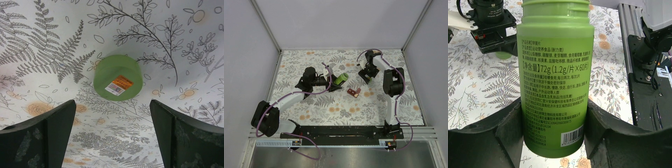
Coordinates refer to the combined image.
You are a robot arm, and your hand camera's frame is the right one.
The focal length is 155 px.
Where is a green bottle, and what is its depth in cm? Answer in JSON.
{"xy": [555, 74], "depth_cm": 8.6}
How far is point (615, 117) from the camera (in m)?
0.093
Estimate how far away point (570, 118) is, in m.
0.098
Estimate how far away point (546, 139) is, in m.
0.101
